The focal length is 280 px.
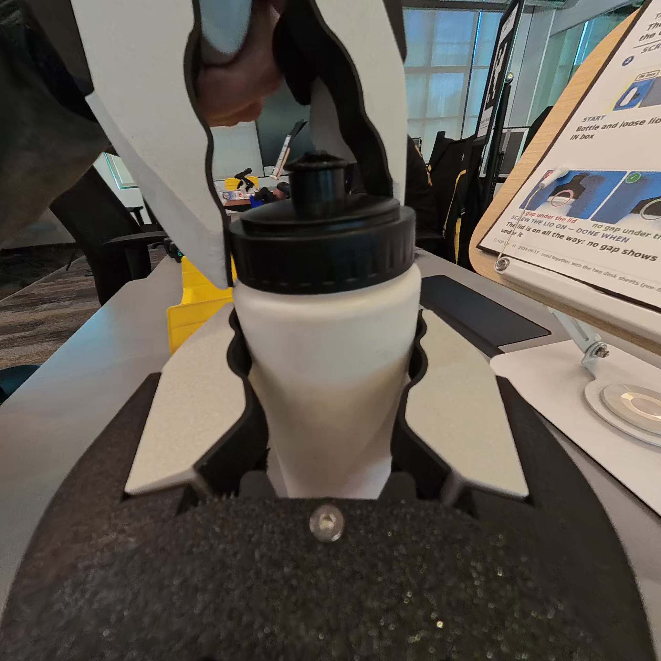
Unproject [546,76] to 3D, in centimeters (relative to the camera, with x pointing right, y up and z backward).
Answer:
(358.7, 422.3, -461.3)

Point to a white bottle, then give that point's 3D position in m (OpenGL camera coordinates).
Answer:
[325,357], at (-0.002, -0.008, -0.085)

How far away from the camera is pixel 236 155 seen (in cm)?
446.4

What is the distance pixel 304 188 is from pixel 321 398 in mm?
66

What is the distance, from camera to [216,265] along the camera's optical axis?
88 mm

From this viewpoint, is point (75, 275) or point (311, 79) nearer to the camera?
point (311, 79)

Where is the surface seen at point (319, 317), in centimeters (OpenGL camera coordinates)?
(-0.3, 0.4, -7.8)

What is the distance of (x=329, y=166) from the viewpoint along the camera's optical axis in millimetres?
78

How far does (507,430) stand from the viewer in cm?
7.0

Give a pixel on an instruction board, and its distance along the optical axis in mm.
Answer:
(590,179), 217 mm

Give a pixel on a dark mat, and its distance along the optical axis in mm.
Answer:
[475,311], 448 mm

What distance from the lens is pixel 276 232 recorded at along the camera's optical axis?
0.07 m

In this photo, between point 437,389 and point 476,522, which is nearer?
point 476,522

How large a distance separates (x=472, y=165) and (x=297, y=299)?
1379mm

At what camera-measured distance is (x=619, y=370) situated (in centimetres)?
30.0

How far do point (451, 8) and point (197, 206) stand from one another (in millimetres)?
6416

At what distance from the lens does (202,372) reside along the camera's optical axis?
0.09 metres

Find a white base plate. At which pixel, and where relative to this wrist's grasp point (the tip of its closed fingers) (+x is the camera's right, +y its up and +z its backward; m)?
(572,411), offset (0.229, -0.087, -0.120)

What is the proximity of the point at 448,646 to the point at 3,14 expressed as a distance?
0.23 metres

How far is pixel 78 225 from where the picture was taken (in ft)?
3.15

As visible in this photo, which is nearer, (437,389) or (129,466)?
(129,466)
